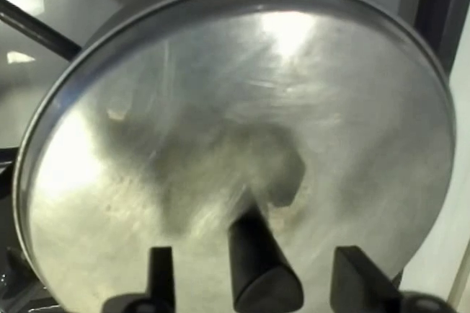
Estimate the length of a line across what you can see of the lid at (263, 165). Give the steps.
Real size: about 14.8 cm
Endpoints: (40, 107), (438, 212)
Size in the image = sqrt((438 - 40)^2 + (212 - 107)^2) = 412 px
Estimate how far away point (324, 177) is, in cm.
17.7
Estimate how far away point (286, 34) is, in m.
0.146
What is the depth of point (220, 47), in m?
0.147
